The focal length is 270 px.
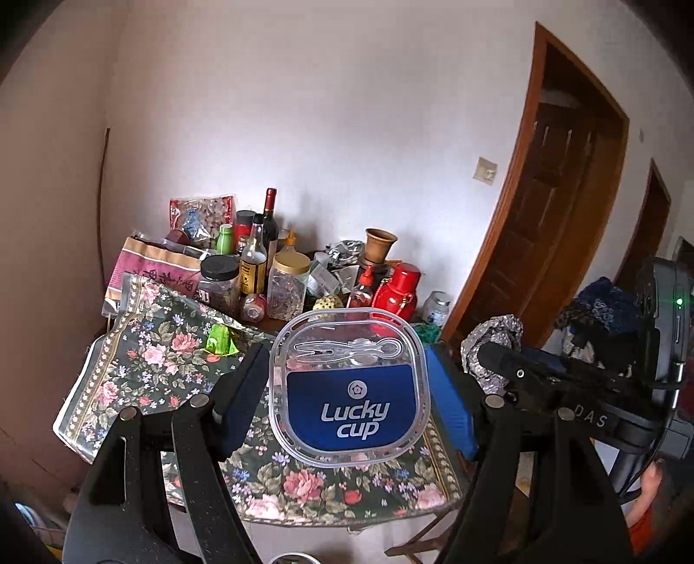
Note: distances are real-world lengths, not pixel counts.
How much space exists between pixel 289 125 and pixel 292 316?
553 mm

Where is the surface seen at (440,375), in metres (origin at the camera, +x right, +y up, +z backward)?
(0.037, -0.038, -0.095)

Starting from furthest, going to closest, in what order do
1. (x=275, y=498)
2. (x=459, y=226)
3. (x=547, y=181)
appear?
(x=547, y=181) → (x=459, y=226) → (x=275, y=498)

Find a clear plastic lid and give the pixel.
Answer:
[349,386]

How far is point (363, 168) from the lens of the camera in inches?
30.75

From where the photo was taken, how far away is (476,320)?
1.884m

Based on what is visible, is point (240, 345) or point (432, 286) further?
point (432, 286)

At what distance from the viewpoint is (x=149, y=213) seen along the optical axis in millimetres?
740

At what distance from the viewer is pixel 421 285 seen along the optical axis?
102.0 cm

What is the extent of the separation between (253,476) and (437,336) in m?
0.787

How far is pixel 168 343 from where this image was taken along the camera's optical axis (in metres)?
0.463

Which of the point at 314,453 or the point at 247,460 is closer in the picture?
the point at 314,453

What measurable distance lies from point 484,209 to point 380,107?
0.522m

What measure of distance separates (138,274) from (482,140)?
1.114 m

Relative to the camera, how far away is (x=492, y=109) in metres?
0.682

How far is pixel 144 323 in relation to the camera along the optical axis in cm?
44.1

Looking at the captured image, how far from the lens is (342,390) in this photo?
0.101 metres

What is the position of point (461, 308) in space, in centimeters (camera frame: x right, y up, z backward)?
(49.7, -12.4, -108.1)
